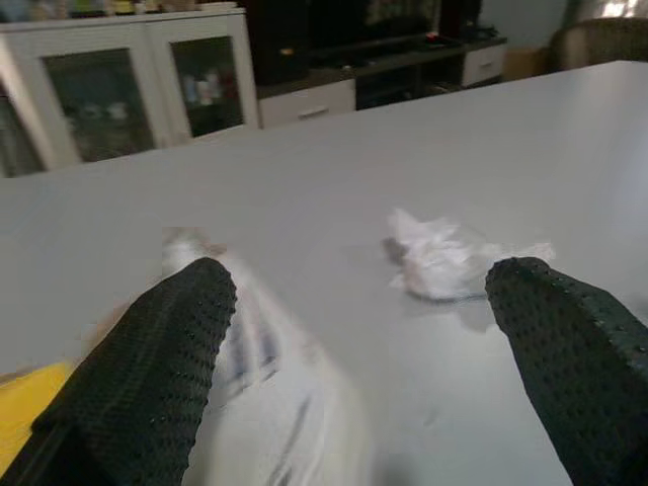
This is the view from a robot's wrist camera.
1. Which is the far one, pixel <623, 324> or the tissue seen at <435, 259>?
The farther one is the tissue seen at <435, 259>.
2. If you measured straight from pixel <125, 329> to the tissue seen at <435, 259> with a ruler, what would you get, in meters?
approx 0.207 meters
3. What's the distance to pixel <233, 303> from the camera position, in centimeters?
10.4 centimeters from the camera.
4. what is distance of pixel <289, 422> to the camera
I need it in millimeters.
I'd estimate 137 millimeters.
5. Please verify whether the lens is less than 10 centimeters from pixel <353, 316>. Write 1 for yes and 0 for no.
0
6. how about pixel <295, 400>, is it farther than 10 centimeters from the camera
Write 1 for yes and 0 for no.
1
